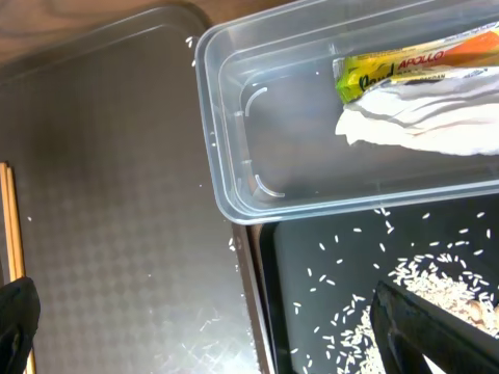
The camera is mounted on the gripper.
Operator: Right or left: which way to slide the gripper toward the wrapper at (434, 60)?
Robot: right
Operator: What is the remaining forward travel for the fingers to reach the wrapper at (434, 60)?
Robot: 203mm
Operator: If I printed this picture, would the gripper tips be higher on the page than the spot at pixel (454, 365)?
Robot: yes
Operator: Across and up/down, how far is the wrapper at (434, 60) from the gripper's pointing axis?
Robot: right by 178mm and up by 52mm
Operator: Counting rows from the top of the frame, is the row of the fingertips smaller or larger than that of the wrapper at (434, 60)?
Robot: larger
